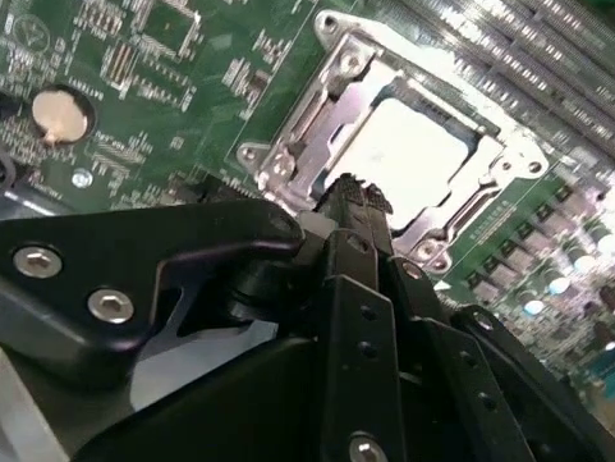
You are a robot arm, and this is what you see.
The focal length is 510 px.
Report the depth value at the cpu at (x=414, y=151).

18.3 cm.

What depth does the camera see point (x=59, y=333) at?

6.5 cm.

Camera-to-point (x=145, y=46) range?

17.6 cm.

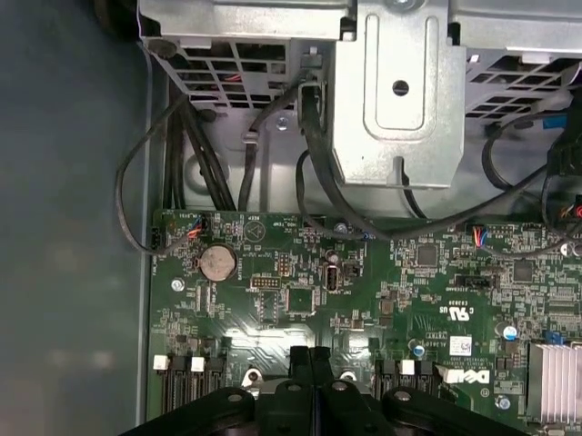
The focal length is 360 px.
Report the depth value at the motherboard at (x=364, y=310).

21.2 cm.

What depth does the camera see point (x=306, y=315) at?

21.2 cm.

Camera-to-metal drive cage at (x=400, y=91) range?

13.4 cm.

